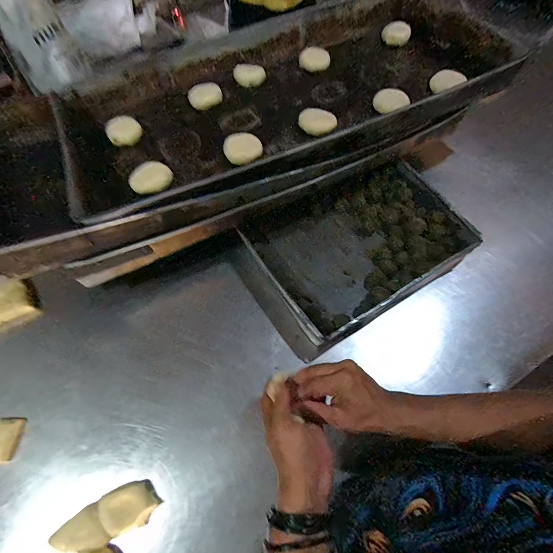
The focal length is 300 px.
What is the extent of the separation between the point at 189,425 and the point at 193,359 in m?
0.100

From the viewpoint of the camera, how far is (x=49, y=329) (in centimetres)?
53.2

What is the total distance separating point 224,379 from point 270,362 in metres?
0.080

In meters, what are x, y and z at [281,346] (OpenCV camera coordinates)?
(0.009, 0.121, 0.516)

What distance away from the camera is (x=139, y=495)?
1.359ft

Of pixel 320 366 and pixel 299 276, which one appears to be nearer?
pixel 320 366

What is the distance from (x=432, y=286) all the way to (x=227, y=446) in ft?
1.493

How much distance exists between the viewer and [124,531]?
395 millimetres

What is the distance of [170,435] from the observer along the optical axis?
459 millimetres

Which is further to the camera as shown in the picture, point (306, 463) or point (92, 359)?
point (92, 359)

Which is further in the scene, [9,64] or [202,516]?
[9,64]

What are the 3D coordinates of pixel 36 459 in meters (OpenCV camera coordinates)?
(-0.359, 0.273, 0.448)

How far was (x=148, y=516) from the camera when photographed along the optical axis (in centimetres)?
40.6

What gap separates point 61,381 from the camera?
1.634 ft

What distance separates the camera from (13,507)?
421mm

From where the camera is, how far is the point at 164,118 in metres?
0.595

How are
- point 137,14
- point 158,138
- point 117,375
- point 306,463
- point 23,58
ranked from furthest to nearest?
point 137,14 > point 23,58 > point 158,138 > point 117,375 > point 306,463

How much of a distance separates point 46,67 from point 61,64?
0.073 meters

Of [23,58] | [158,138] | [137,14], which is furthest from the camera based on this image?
[137,14]

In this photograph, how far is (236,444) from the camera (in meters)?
0.453

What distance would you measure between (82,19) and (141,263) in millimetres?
2511

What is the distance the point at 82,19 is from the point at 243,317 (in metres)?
2.627

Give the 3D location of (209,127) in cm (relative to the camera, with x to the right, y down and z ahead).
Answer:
(-12.7, -28.4, 57.2)
